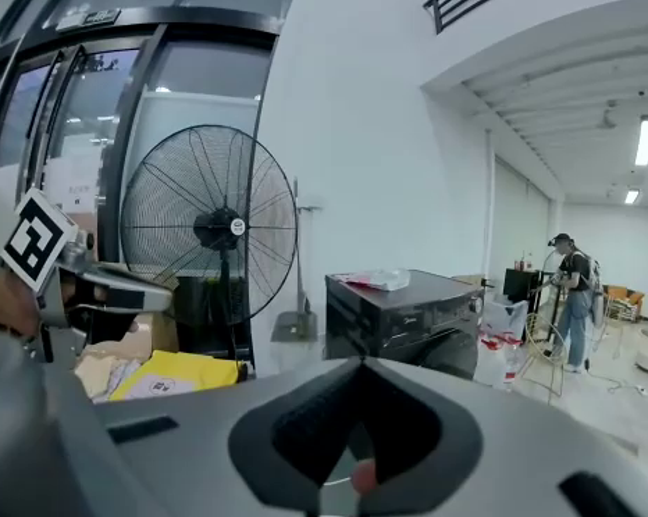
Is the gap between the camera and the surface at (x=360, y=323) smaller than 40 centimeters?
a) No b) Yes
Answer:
a
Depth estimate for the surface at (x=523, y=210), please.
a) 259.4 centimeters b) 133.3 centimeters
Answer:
a
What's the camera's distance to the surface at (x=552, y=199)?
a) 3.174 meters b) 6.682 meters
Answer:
a
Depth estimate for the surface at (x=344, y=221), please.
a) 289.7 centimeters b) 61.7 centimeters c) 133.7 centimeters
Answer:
c
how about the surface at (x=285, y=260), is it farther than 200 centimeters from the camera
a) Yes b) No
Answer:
b
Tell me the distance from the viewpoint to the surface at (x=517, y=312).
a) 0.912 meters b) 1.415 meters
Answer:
b
